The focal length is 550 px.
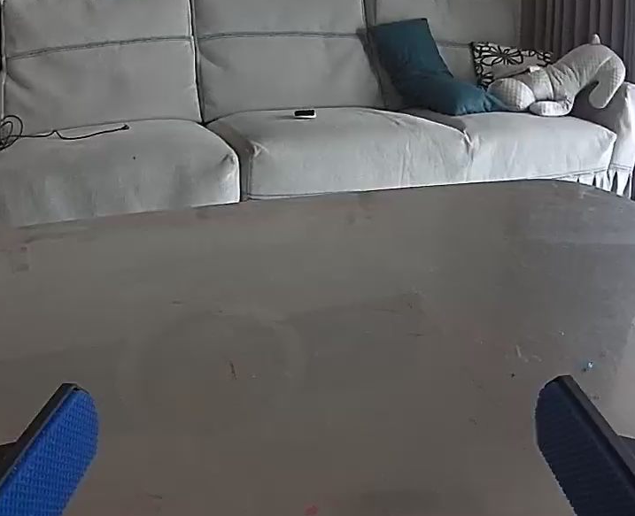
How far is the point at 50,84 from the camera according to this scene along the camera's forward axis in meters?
1.634

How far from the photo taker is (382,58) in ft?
6.738

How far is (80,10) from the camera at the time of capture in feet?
5.524

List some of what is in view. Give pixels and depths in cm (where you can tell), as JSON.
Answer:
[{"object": "teal cushion", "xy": [411, 56], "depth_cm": 200.0}, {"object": "long grey sofa", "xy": [176, 127]}, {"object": "grey plush toy", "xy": [570, 82], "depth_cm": 193.6}]

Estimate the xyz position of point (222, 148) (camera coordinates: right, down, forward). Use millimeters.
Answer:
(-253, -292, 1416)

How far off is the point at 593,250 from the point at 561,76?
1586mm

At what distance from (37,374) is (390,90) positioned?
1.901 metres

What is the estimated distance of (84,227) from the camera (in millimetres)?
741

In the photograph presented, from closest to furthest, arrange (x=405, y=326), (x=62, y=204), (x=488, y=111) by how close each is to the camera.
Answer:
1. (x=405, y=326)
2. (x=62, y=204)
3. (x=488, y=111)

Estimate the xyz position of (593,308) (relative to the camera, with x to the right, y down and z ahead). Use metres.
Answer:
(0.288, 0.055, 0.515)

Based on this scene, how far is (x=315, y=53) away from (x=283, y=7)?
231mm

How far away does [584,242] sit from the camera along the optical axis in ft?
2.272

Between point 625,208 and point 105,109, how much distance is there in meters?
1.584

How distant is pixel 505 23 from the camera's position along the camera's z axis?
7.896ft

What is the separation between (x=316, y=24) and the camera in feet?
6.550

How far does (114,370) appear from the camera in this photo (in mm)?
420

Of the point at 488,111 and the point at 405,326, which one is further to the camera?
the point at 488,111

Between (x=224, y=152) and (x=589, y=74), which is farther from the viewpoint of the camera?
(x=589, y=74)
